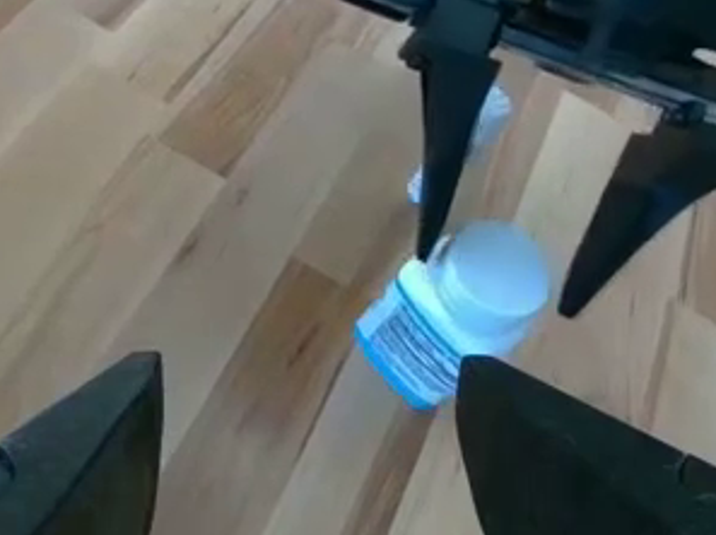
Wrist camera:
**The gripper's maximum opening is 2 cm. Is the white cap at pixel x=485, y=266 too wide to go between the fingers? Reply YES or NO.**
YES.

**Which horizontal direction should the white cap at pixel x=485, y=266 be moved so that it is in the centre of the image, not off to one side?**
Left.

